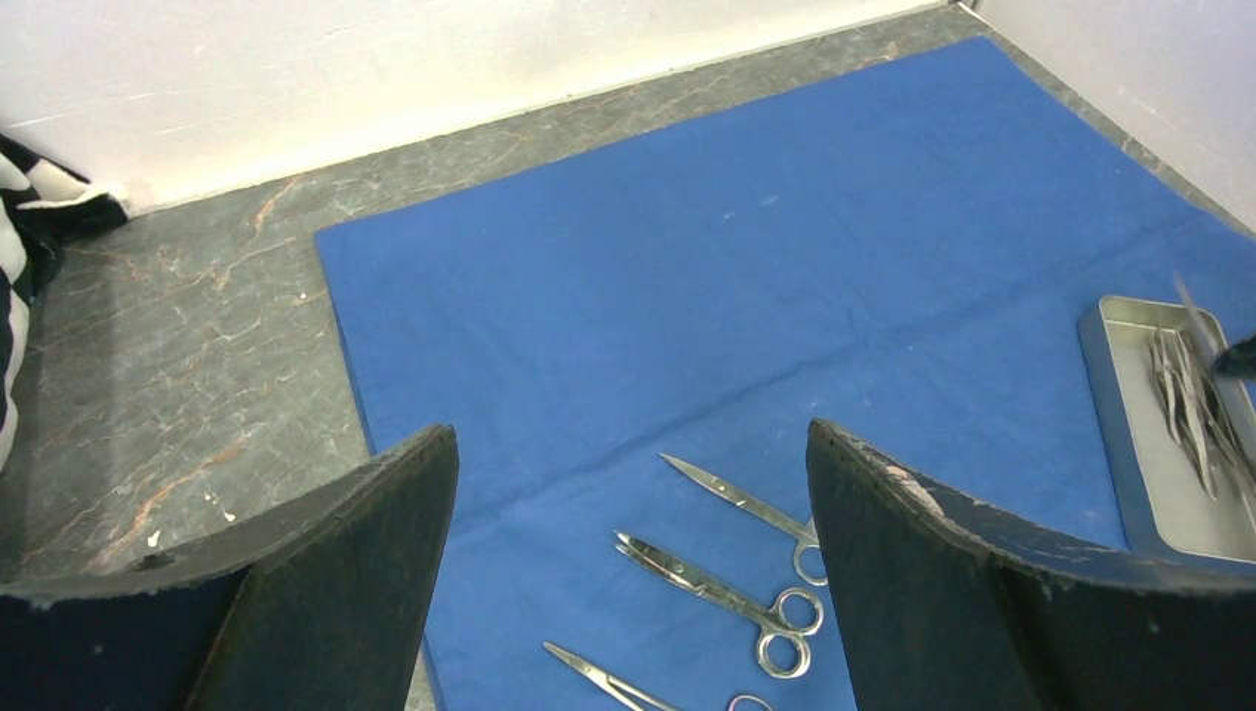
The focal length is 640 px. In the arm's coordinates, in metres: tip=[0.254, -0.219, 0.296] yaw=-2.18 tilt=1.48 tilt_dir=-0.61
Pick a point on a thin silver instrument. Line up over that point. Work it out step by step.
Thin silver instrument: at (582, 665)
Going straight down, the gripper lands at: (627, 652)
Error right in the image ≈ -0.026 m
Error up in the image ≈ -0.007 m
Image right, in the arm's axes = (cos(yaw), sin(yaw)) = (cos(-2.18), sin(-2.18)) = (-0.572, -0.820)
Image up, in the arm's axes = (-sin(yaw), cos(yaw)) = (0.820, -0.572)
Move = error right · image right + error up · image up = -0.026 · (-0.572, -0.820) + (-0.007) · (0.820, -0.572) = (0.009, 0.025) m
Goal = tip + move = (0.254, -0.219) + (0.009, 0.025) = (0.263, -0.194) m
Distance to move = √(0.009² + 0.025²) = 0.027 m
Already lined up (within 0.02 m)? 0.027 ≥ 0.02, so no
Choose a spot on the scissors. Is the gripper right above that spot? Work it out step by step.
Scissors: at (760, 510)
Going straight down, the gripper lands at: (627, 652)
Error right in the image ≈ 0.088 m
Error up in the image ≈ 0.086 m
Image right, in the arm's axes = (cos(yaw), sin(yaw)) = (cos(-2.18), sin(-2.18)) = (-0.572, -0.820)
Image up, in the arm's axes = (-sin(yaw), cos(yaw)) = (0.820, -0.572)
Move = error right · image right + error up · image up = 0.088 · (-0.572, -0.820) + 0.086 · (0.820, -0.572) = (0.020, -0.121) m
Goal = tip + move = (0.254, -0.219) + (0.020, -0.121) = (0.274, -0.340) m
Distance to move = √(0.020² + (-0.121)²) = 0.123 m
Lined up (within 0.02 m)? 0.123 ≥ 0.02, so no
